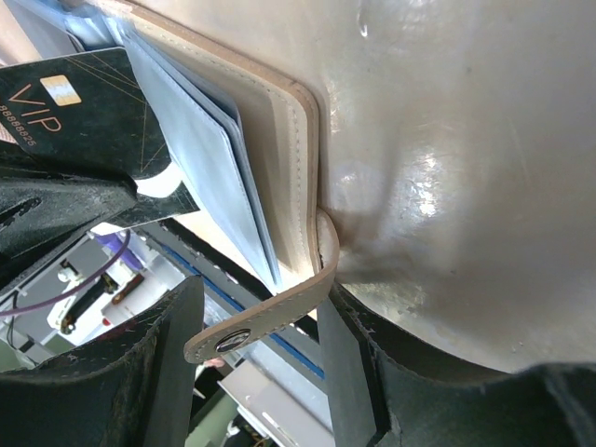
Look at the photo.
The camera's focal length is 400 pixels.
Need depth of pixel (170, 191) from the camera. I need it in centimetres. That's 17.6 centimetres.
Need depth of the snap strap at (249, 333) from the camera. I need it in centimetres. That's 10.3 centimetres.
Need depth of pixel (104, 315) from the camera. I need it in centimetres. That's 97.8 centimetres.
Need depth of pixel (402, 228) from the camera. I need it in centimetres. That's 9.0 centimetres.
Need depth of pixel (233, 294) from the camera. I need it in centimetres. That's 32.8 centimetres.
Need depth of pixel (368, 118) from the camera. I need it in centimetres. That's 7.3 centimetres.
